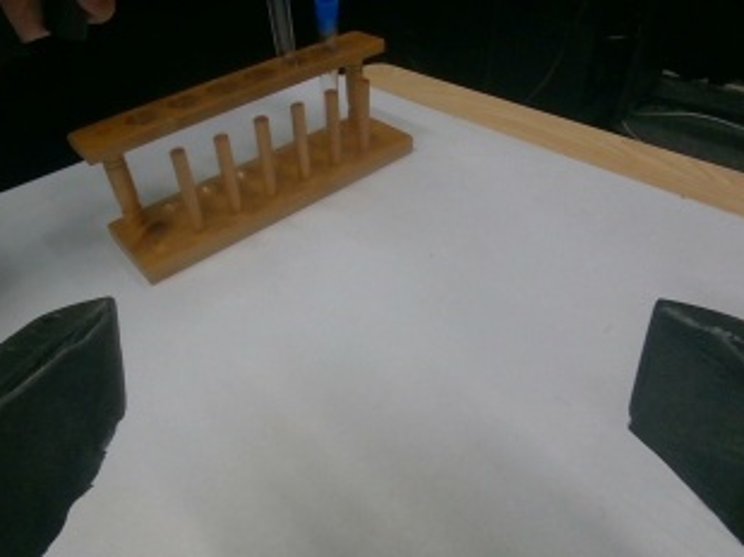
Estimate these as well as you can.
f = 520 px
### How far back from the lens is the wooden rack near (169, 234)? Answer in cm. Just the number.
36

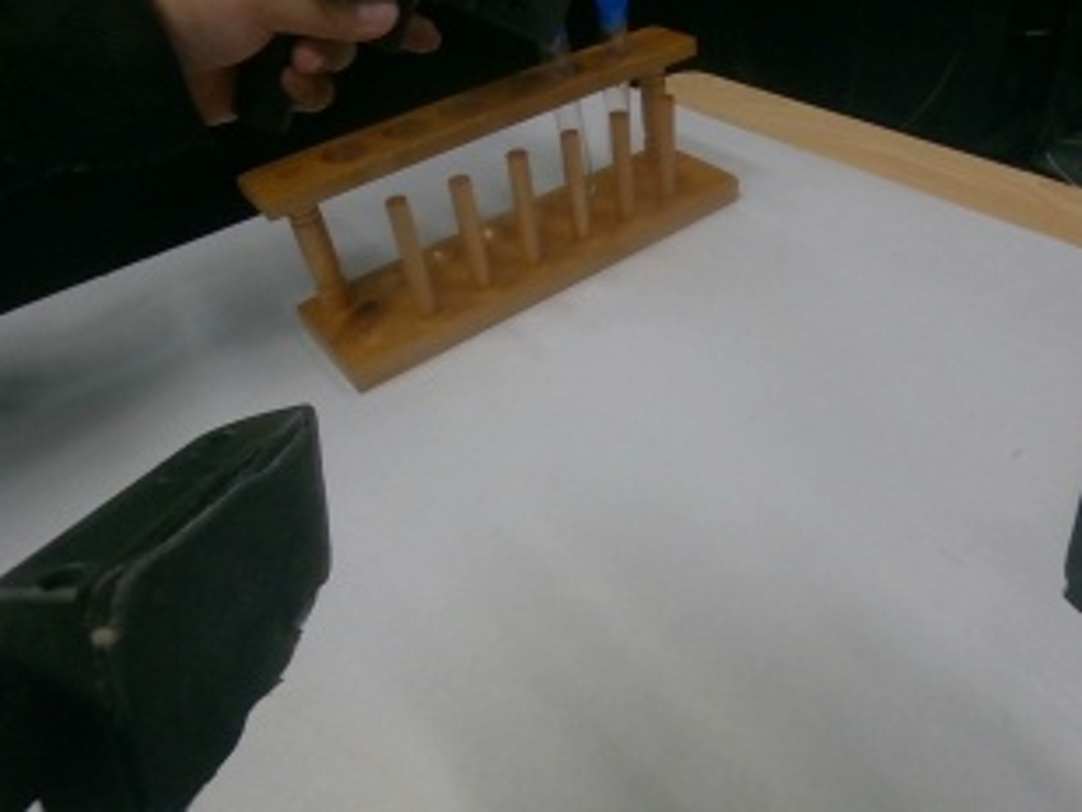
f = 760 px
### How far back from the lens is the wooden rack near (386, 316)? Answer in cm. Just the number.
36

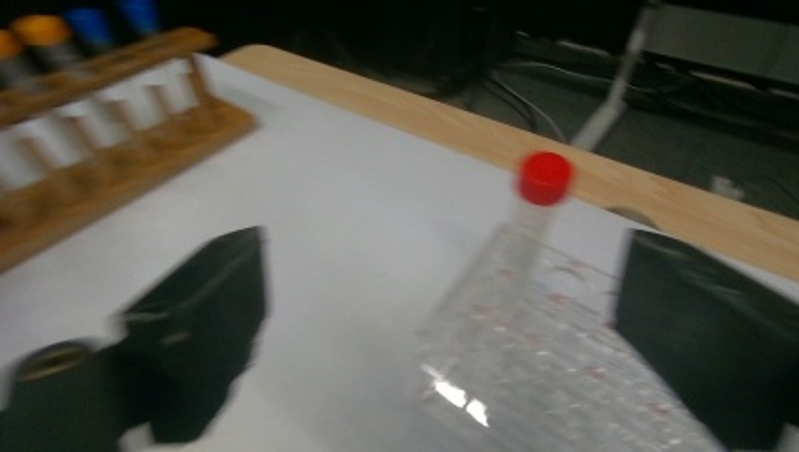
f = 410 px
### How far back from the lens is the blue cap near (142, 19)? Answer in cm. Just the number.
32

